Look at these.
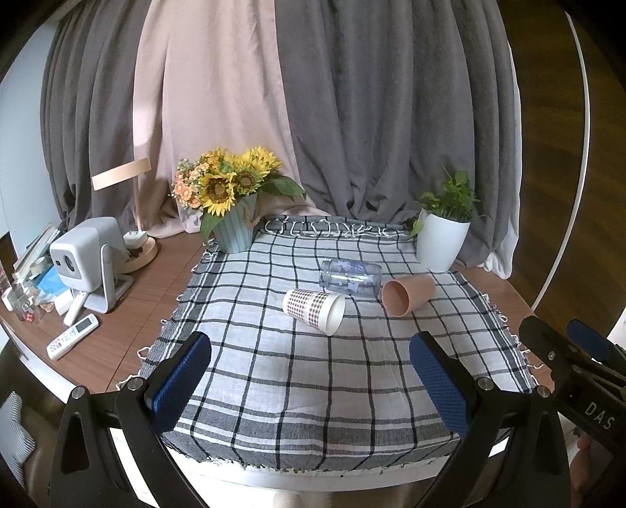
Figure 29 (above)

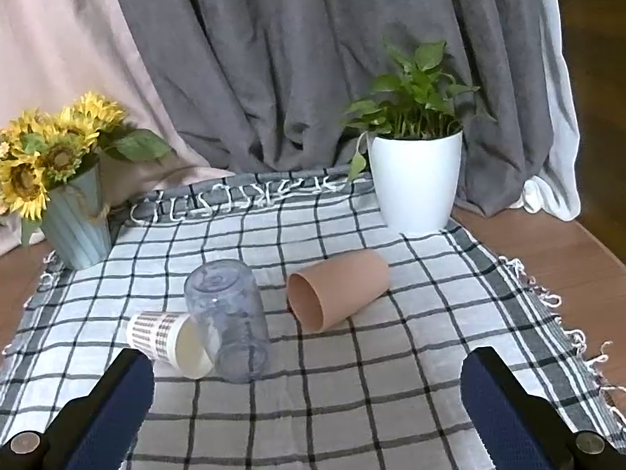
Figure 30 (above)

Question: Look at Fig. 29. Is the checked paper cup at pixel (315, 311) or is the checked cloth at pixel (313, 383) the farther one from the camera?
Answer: the checked paper cup

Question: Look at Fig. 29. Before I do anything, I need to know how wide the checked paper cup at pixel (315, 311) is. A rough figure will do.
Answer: ~6 centimetres

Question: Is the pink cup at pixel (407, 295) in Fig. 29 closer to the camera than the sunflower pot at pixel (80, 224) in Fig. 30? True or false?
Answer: true

